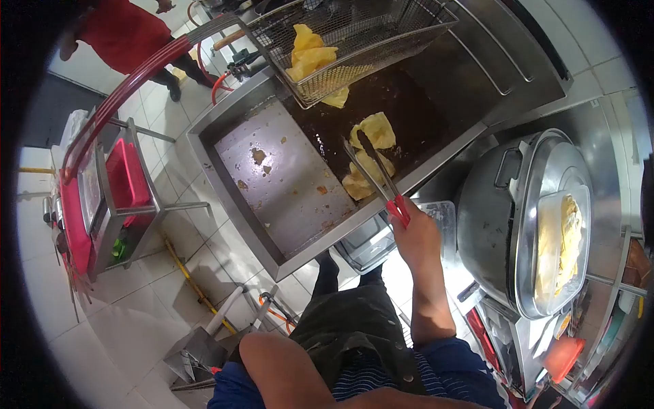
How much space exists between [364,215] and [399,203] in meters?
0.070

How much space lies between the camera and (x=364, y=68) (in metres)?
0.340

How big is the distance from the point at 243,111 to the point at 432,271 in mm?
513

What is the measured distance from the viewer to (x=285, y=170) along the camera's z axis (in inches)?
18.45

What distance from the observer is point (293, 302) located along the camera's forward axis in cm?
136.5

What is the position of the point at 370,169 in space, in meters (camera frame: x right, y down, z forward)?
(0.107, -0.087, 0.503)

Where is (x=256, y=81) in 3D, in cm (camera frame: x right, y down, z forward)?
(-15.7, -26.8, 38.2)

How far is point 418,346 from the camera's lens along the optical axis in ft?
0.947

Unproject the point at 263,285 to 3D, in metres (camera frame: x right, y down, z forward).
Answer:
(-0.453, 0.565, 1.356)

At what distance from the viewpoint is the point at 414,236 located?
28.5cm

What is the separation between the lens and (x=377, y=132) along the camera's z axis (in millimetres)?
514

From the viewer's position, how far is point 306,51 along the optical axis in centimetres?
27.5

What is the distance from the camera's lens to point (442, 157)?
386mm

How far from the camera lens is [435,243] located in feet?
0.911
